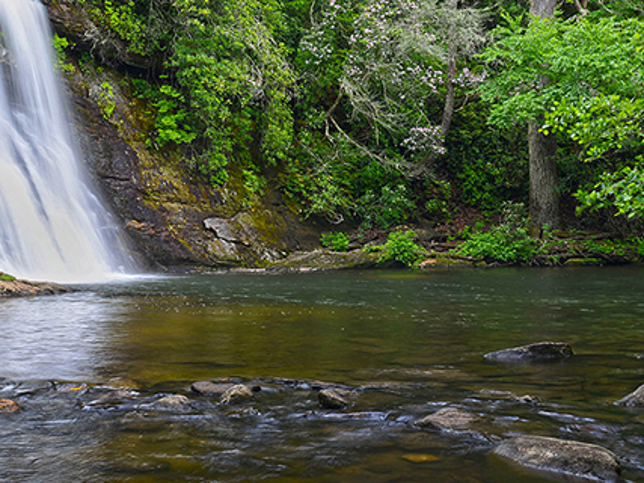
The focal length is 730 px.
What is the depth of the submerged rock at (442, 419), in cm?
419.5
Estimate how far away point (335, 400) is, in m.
4.684
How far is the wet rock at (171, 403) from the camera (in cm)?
469.5
